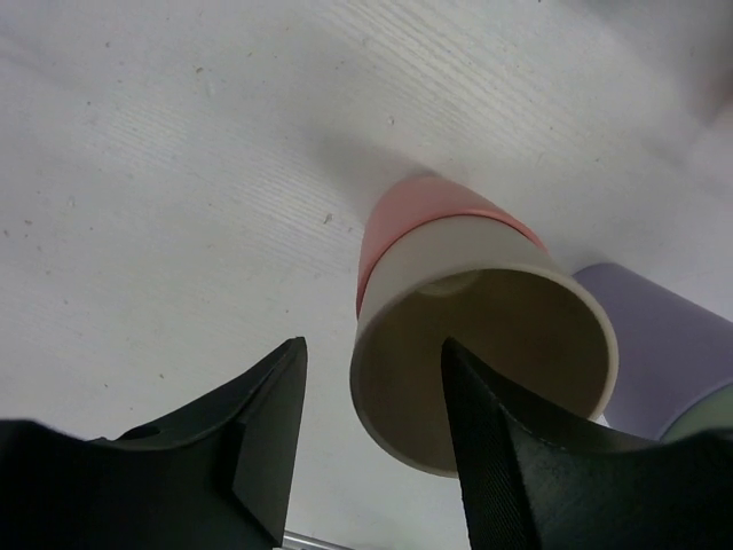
<question>What's the depth to the point at (312, 450)?</question>
<answer>34.6 centimeters</answer>
<question>Judge whether the point at (213, 178) lies more than 10 centimeters away from the camera. True or false?</question>
<answer>True</answer>
<question>Where along the depth axis is the point at (692, 248), counting from the camera?</question>
<answer>29.1 centimeters</answer>
<question>depth from camera for the point at (589, 79)</question>
<answer>23.9 centimeters</answer>
<question>distance camera the point at (341, 249)</question>
<answer>27.3 centimeters</answer>
<question>Depth reading at the point at (346, 77)?</question>
<answer>23.0 centimeters</answer>
<question>Taking 40 centimeters as the threshold, is the point at (417, 67) beyond it from the camera? True or false?</question>
<answer>False</answer>
<question>The point at (692, 248) from the point at (213, 178), distance?</question>
<answer>30.1 centimeters</answer>
